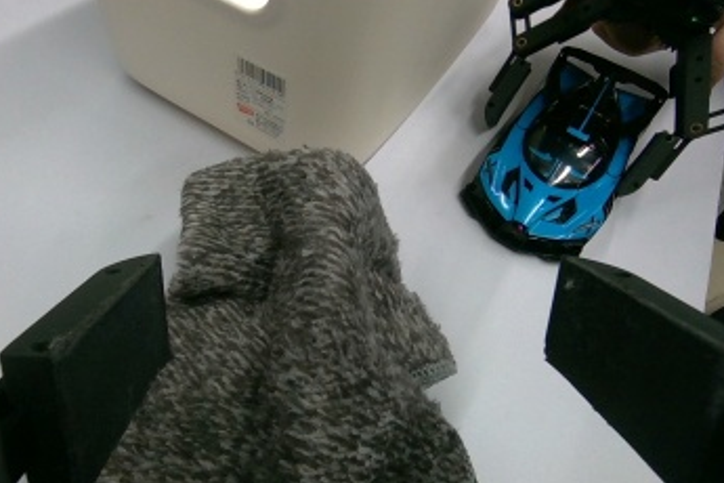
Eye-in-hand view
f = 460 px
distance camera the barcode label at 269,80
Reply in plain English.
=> The estimated depth of the barcode label at 269,80 from the camera is 19.4 cm.
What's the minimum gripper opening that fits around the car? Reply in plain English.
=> The physical width of the car comes out to 6.5 cm.
